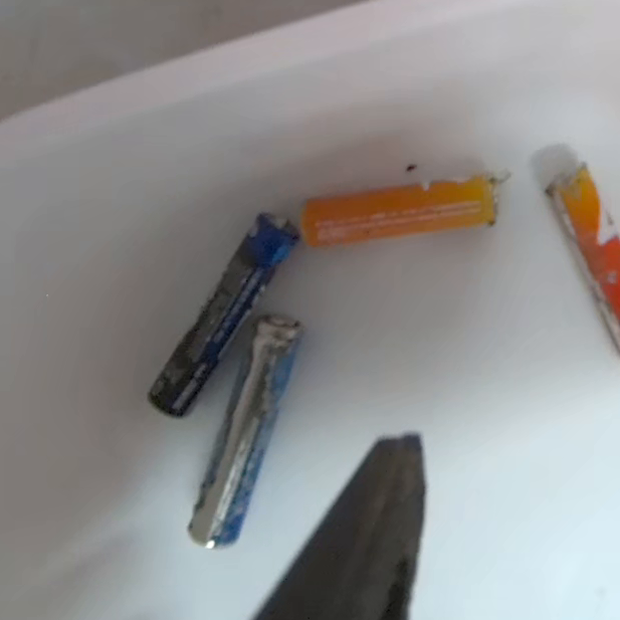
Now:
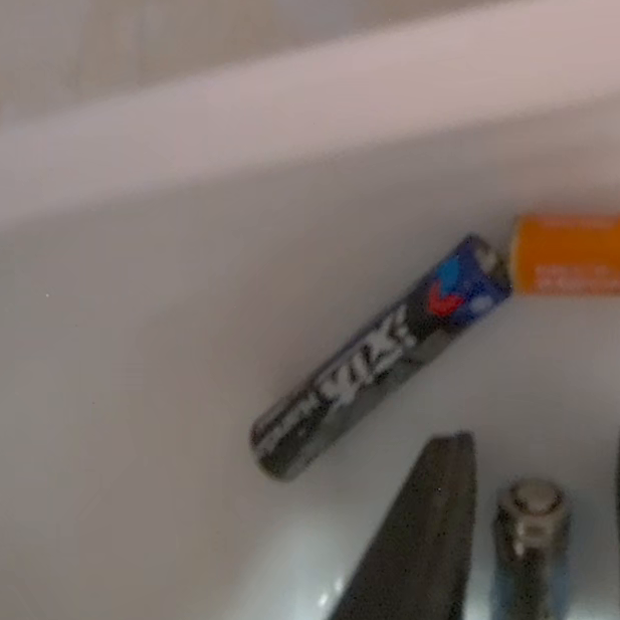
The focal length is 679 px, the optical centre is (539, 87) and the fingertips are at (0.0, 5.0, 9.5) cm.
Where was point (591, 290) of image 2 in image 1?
[351, 236]
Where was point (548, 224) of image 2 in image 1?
[322, 199]
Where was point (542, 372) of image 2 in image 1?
[326, 298]
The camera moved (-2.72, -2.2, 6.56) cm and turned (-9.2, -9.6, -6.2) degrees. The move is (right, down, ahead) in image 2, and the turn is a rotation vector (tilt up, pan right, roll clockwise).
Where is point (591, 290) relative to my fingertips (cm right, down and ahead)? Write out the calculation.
In image 1: (351, 236)
Lens distortion: small
Without the rotation = (351, 236) rotated by (9.2, 9.6, 6.2) degrees = (463, 108)
Shift in y = 108 - 290 = -182 px
Pixels from centre = 108 - 87 = 21 px
Depth = (focal length · move down - pixels from centre · move ahead) / shift = (679 · (-2.2) - 21 · 6.56) / (-182) = (-1493.8 - 137.76) / (-182) = -1631.56 / (-182) = 9.0 cm
Right of the camera ≈ 0.7 cm
Down from the camera ≈ 2.5 cm
From the fingertips = (right, down, depth) - fingertips = (0.7, 2.5, 9.0) - (0.0, 5.0, 9.5) = (0.7, -2.5, -0.5) cm
Between the fingers? no
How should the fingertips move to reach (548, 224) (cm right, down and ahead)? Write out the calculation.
In image 1: (322, 199)
Lens distortion: small
Without the rotation = (322, 199) rotated by (9.2, 9.6, 6.2) degrees = (439, 70)
Shift in y = 70 - 224 = -154 px
Pixels from centre = 70 - 87 = -17 px
Depth = (focal length · move down - pixels from centre · move ahead) / shift = (679 · (-2.2) - (-17) · 6.56) / (-154) = (-1493.8 - (-111.52)) / (-154) = -1382.28 / (-154) = 9.0 cm
Right of the camera = (x - centre x) · depth / focal length = (548 - 539) · 9.0 / 679 = 0.1 cm
Down from the camera = (y - centre y) · depth / focal length = (224 - 87) · 9.0 / 679 = 1.8 cm
From the fingertips = (right, down, depth) - fingertips = (0.1, 1.8, 9.0) - (0.0, 5.0, 9.5) = (0.1, -3.2, -0.5) cm
Between the fingers? no
